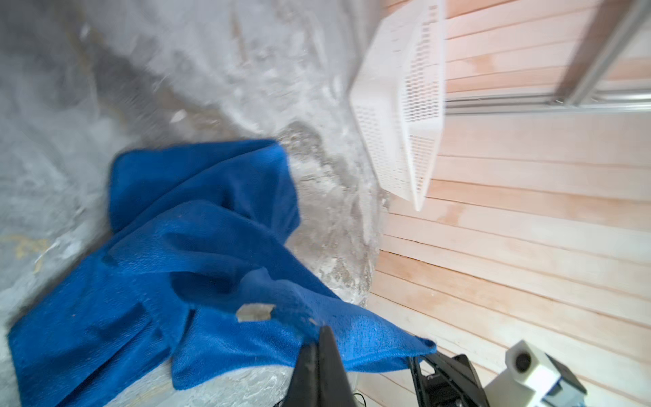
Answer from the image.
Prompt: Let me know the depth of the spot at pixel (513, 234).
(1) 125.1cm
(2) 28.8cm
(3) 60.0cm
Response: (3) 60.0cm

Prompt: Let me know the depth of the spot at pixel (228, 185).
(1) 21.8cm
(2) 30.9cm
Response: (1) 21.8cm

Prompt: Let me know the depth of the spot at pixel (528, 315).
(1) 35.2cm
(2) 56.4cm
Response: (2) 56.4cm

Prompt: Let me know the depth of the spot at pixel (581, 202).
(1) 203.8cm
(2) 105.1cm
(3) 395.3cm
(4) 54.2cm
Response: (4) 54.2cm

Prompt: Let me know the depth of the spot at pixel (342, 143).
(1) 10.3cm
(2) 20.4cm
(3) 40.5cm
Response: (3) 40.5cm

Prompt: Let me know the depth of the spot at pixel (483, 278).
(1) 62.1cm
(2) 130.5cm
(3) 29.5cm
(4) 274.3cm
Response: (1) 62.1cm

